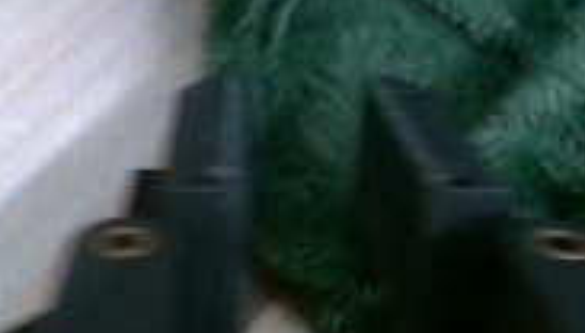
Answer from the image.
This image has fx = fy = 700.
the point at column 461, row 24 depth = 0.119 metres
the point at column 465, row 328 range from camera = 0.081 metres
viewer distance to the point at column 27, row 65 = 0.119 metres
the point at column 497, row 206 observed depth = 0.077 metres
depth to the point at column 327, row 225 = 0.100 metres
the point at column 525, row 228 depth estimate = 0.075 metres
